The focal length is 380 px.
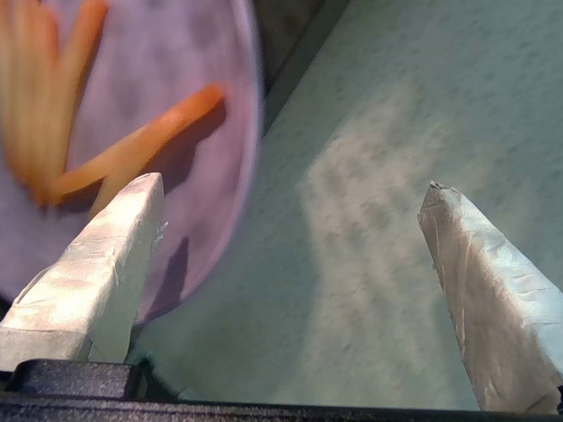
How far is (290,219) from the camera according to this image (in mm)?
220

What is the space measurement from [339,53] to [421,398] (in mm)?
197

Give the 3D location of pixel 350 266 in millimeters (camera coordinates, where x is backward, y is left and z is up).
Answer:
(-217, -39, -32)

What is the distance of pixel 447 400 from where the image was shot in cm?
22.1

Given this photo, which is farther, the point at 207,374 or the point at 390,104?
the point at 207,374

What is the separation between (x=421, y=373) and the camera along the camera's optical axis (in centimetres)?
21.8

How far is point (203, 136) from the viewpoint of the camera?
5.96 inches

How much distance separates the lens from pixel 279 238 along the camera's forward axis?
8.91 inches

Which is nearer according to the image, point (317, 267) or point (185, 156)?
point (185, 156)

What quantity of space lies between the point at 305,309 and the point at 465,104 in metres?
0.142

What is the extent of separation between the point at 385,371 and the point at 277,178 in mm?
130

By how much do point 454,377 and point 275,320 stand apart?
0.349 feet

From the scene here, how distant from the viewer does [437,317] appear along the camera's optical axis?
205 mm

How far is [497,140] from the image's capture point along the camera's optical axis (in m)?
0.175

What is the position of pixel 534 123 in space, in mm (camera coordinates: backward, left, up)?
(-168, -109, 38)

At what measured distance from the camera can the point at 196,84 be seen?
0.148 metres

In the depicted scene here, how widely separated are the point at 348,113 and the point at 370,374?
15.2 centimetres

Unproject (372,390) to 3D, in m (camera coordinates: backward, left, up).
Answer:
(-0.230, -0.054, -0.109)

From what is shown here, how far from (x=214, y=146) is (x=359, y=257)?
0.107m

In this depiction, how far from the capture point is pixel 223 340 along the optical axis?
0.853ft

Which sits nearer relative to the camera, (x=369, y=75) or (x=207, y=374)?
(x=369, y=75)
